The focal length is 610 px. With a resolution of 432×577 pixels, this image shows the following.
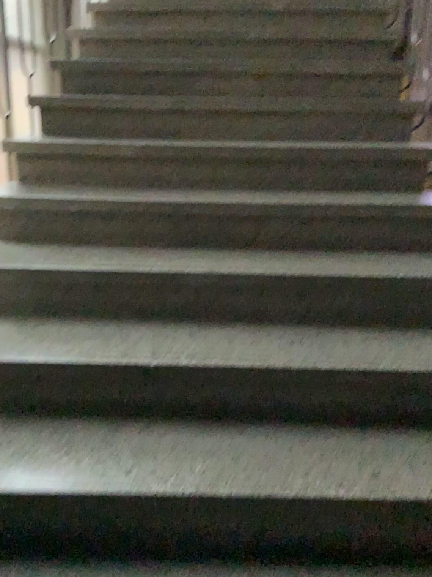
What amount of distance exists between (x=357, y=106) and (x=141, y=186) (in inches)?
40.8

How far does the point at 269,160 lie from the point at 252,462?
1360mm

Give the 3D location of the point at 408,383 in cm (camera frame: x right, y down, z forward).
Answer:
(48, 24, 154)

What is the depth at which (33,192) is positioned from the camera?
86.9 inches

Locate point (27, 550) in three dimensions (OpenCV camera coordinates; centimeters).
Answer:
(-41, 57, 129)

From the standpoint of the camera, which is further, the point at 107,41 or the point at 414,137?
the point at 107,41

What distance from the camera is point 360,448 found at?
147 centimetres

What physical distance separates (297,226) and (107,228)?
0.65m

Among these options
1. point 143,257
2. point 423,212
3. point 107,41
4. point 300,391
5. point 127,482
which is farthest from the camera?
point 107,41

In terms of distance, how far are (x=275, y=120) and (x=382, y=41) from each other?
865 mm

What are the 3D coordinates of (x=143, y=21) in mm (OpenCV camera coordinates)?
(-399, -1479, 3399)

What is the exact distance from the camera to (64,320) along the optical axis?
177 centimetres

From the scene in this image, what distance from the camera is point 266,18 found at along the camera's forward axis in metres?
3.36

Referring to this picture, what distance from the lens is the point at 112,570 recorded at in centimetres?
127

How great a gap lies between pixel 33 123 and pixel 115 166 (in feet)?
1.80

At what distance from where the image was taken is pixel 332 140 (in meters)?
2.49

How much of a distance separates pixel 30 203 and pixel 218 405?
1048mm

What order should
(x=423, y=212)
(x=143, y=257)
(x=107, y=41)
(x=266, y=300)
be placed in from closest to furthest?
1. (x=266, y=300)
2. (x=143, y=257)
3. (x=423, y=212)
4. (x=107, y=41)

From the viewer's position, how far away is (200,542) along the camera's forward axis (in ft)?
4.27

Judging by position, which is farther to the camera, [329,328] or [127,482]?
[329,328]

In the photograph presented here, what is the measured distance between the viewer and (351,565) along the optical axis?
1303 millimetres

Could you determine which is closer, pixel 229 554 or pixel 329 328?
pixel 229 554

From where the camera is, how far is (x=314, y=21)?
329 cm
